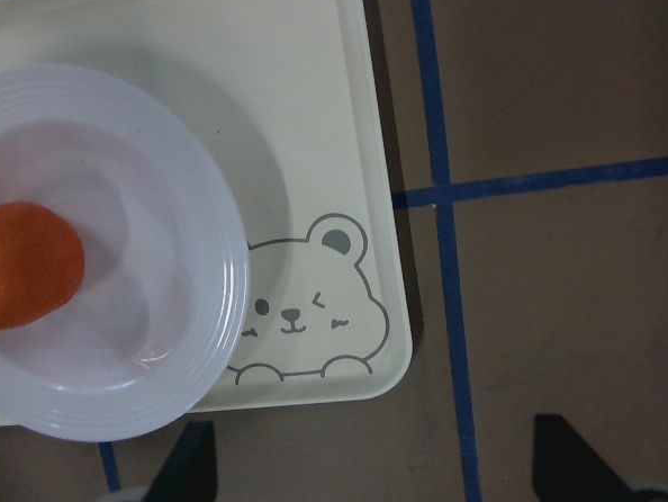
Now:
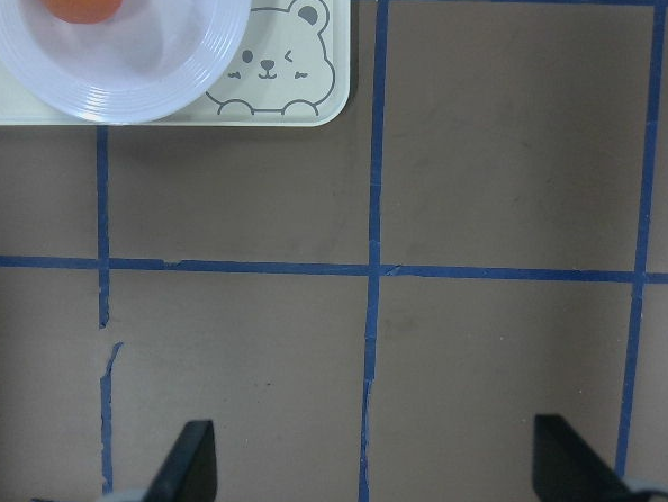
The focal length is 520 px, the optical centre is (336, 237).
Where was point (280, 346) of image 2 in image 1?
out of view
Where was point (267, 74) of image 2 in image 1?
[292, 328]
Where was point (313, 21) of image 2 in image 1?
[345, 250]
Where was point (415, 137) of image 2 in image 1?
[519, 387]
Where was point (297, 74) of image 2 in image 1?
[334, 323]
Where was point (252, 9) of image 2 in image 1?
[256, 247]
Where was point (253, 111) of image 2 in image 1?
[282, 377]
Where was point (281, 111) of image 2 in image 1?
[321, 373]
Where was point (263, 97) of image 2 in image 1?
[293, 357]
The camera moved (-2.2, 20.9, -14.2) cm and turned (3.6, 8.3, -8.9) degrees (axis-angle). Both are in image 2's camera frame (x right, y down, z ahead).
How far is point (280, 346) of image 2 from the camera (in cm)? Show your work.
Match in image 1: out of view, so can't triangulate
Depth by eye ≈ 47.8 cm
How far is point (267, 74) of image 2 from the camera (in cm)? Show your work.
Match in image 1: (292, 328)
Lens distortion: small
Corrected for the turn = (292, 328) rotated by (-3.6, -8.3, 8.9) degrees = (197, 351)
Shift in y = 351 - 74 = 277 px
Pixels from centre = 351 - 237 = 114 px
Depth = (focal length × move down - pixels from centre × move ahead) / shift = (520 × 20.9 - 114 × (-14.2)) / 277 = (10868 - (-1618.8)) / 277 = 12486.8 / 277 = 45.1 cm
